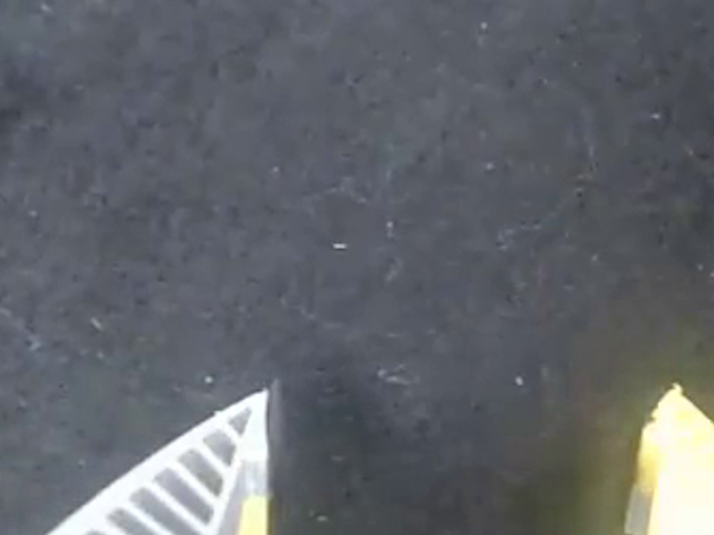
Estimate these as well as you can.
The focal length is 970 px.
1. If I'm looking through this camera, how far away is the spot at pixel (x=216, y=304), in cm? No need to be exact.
13
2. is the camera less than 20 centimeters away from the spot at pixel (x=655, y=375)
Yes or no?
Yes
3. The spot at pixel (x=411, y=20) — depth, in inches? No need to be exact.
5
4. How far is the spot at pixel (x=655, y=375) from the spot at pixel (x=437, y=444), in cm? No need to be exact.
3
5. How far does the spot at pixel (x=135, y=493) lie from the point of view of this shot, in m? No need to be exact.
0.10
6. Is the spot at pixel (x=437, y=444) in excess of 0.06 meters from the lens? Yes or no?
Yes
